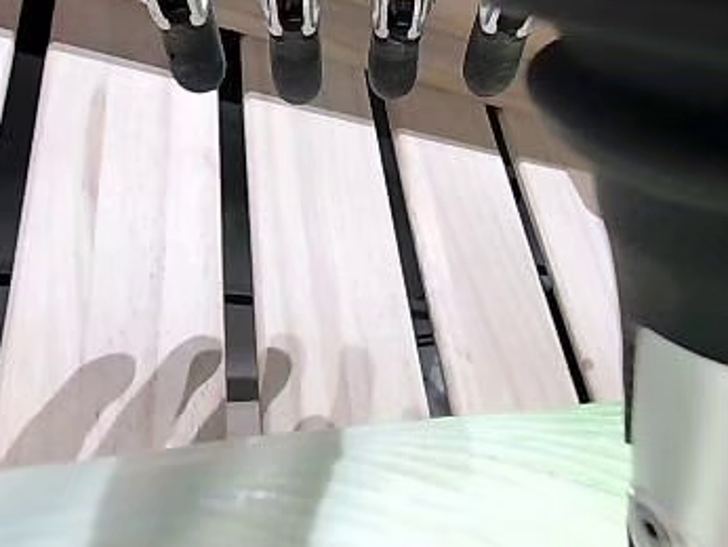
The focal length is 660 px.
Question: In this picture, how far from the camera is pixel x=720, y=396 (centimetres)? No need to be exact. Just the number.
Answer: 6

Question: What is the Euclidean distance between pixel x=720, y=396 and pixel x=102, y=411 (centimetres)? No need to be exact. Just the number.
Answer: 15

Question: Along the viewing direction, how far away is pixel x=373, y=45 (centimetres)? No need to be exact. Just the number.
Answer: 17

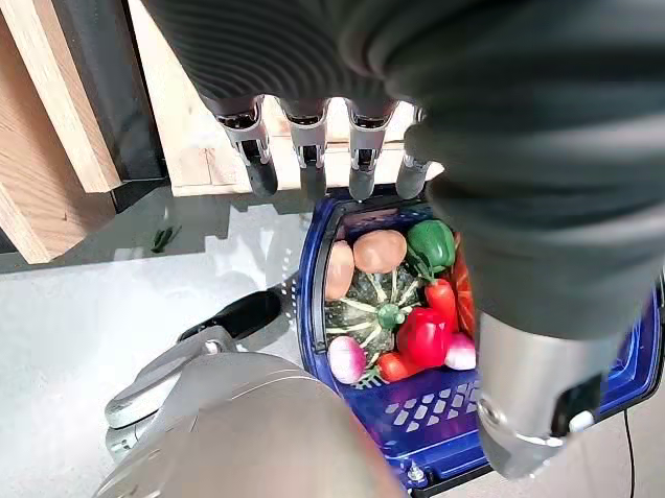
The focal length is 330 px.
Question: In this picture, how far from the camera is pixel x=59, y=476 (centimetres)? No need to be exact. Just the number.
Answer: 59

Question: What is the Euclidean distance between pixel x=526, y=159 and pixel x=391, y=104 (centimetres)? No need to be exact. Just the number.
Answer: 9

Question: Along the viewing direction, how far away is pixel x=311, y=74 (centimetres)? No need to be exact. Just the number.
Answer: 8

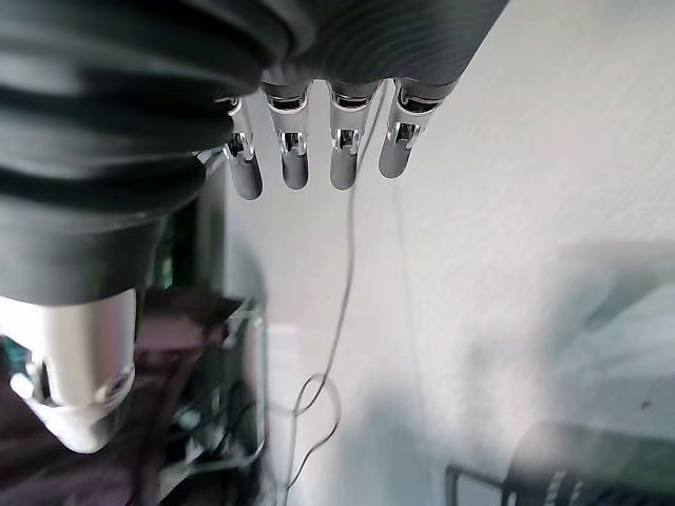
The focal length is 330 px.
Question: In this picture, how far from the camera is pixel x=341, y=114 (centimetres)? No need to be exact. Just the number.
Answer: 15

Question: What is the Euclidean distance between pixel x=339, y=62 and pixel x=275, y=93 (centimetres)? No need to be exact. Just the number.
Answer: 4

Question: Along the viewing direction, how far away is pixel x=417, y=478 (centimetres)? No need to be exact. Just the number.
Answer: 61

